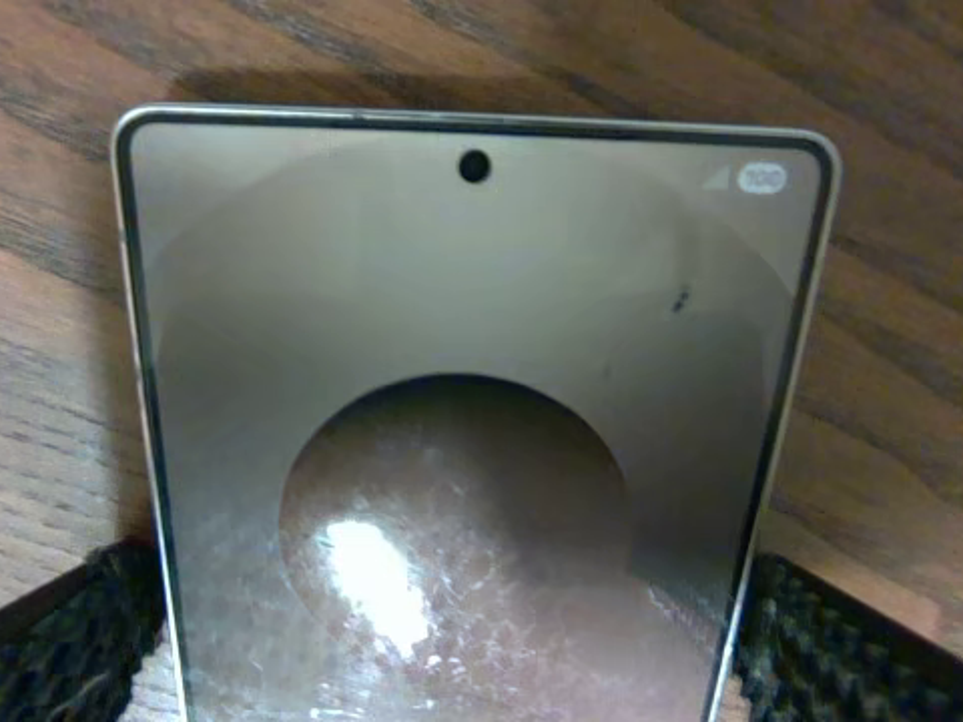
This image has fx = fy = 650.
How do I reposition the tool tip sideways and up or down so it's aimed at the phone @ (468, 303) in meters? Answer in a sentence. Move 0.004 m to the right and 0.044 m up to align with the phone.
Estimate how far from the lens the phone is. Give it in meters. Tell me briefly. 0.080 m from the camera.
